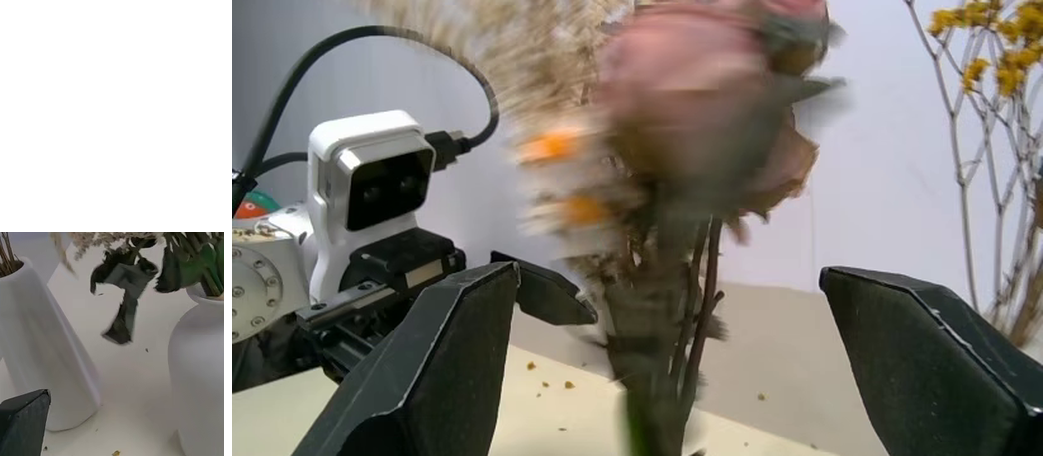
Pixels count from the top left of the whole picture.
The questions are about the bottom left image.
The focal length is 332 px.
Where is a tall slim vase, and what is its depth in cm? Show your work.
Pixel: (38, 346)
Opposite edges: (7, 363), (71, 325)
Span in the image = sqrt((71 - 7)^2 + (363 - 325)^2) = 74 px
Physical span ≈ 5.9 cm
Distance from the camera = focal length * physical span / span in the image = 332 * 5.9 / 74 = 26.5 cm
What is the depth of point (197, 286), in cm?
17.9
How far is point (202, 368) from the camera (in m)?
0.188
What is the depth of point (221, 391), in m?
0.184
